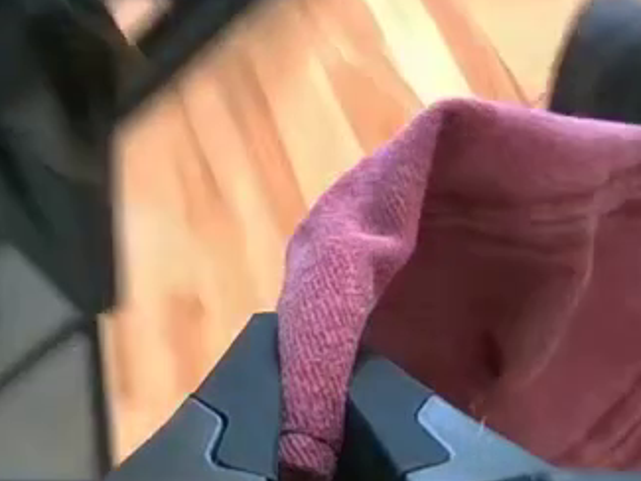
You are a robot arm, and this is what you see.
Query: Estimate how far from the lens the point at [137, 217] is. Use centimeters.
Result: Approximately 47.6cm.
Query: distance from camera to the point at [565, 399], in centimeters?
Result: Approximately 14.8cm.
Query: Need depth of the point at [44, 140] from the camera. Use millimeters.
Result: Approximately 154mm.
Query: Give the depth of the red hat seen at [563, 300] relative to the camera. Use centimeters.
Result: Approximately 14.1cm.
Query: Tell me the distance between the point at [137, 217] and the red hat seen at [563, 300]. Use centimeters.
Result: Approximately 38.6cm.
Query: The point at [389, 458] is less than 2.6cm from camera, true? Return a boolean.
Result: False
